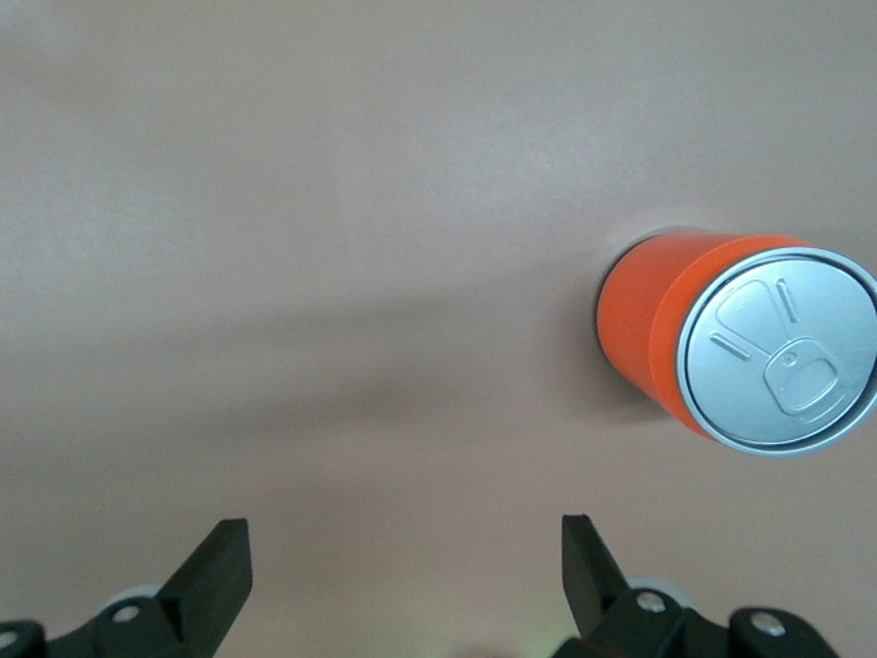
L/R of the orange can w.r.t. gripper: right
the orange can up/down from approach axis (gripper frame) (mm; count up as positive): 31
